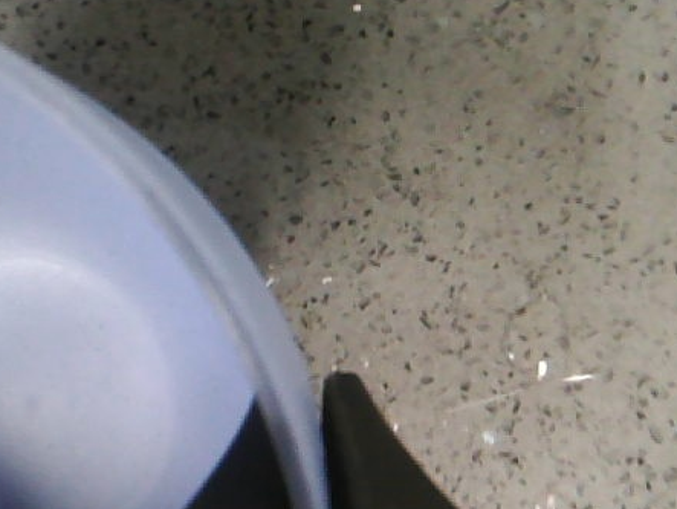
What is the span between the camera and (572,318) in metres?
0.17

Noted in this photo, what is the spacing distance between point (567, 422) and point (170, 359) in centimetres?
9.4

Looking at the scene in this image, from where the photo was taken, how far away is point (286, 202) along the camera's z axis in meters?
0.18

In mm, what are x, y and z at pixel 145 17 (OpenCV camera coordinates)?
(-46, -56, 176)

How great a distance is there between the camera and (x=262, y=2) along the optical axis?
0.17 meters

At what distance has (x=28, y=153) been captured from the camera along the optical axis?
0.402ft

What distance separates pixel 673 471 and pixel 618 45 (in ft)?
0.32

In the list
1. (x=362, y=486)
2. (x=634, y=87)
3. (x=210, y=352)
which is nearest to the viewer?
(x=362, y=486)

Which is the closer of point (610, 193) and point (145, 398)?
point (145, 398)

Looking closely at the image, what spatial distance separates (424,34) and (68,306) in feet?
0.33

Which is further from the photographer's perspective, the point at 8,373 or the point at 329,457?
the point at 8,373

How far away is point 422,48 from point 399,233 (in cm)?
4.3

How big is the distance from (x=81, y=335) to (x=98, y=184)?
3.4cm

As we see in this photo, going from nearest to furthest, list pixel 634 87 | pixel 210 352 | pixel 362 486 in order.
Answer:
1. pixel 362 486
2. pixel 210 352
3. pixel 634 87

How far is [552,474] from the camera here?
0.583 ft

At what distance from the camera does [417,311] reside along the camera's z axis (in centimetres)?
17.7

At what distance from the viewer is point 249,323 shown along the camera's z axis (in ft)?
0.37

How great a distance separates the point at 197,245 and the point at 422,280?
0.07m

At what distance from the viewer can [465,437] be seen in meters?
0.18

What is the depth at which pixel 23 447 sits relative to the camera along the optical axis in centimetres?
14.5

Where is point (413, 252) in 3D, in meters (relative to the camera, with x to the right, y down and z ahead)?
(0.018, 0.000, 0.176)

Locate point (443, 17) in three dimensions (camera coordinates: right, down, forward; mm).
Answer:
(24, -55, 173)

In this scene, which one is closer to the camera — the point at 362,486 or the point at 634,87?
the point at 362,486
